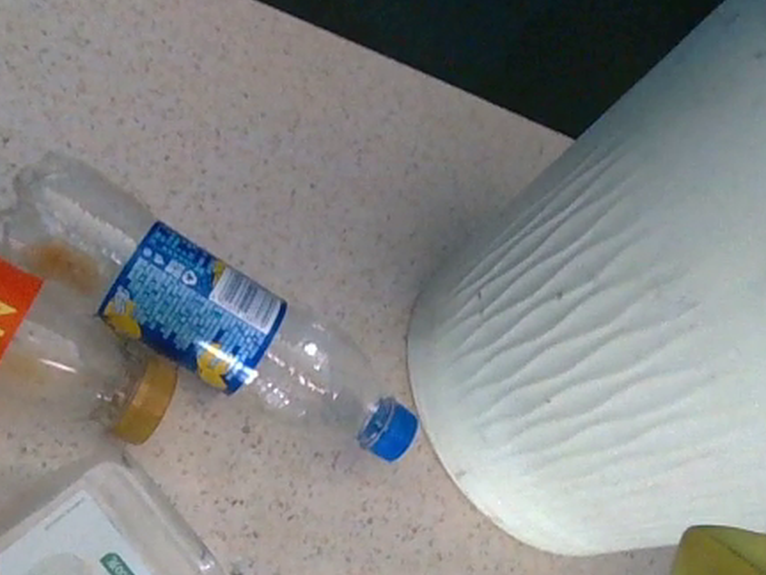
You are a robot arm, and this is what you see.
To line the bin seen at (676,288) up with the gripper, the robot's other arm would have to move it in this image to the left.
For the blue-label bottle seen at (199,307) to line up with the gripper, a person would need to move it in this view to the right.
